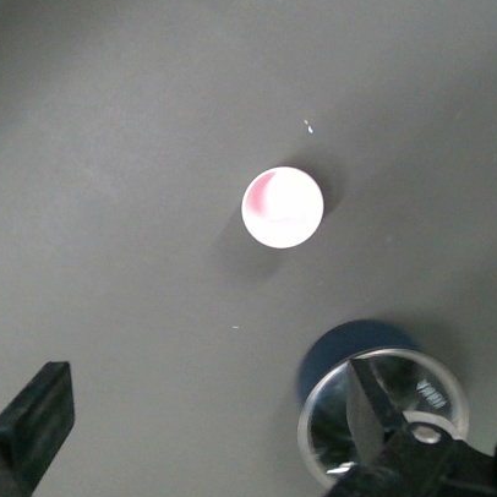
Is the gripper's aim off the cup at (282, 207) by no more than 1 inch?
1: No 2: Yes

1: No

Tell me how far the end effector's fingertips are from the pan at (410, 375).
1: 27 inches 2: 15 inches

2: 15 inches

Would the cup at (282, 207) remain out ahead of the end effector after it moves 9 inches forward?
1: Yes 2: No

1: Yes

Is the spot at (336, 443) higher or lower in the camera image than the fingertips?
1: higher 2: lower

2: lower

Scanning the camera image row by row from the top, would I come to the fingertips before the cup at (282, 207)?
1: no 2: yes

1: no

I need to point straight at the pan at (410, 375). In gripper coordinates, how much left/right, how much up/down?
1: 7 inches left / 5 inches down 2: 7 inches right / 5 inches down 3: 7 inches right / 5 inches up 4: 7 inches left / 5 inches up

2: 7 inches right / 5 inches down

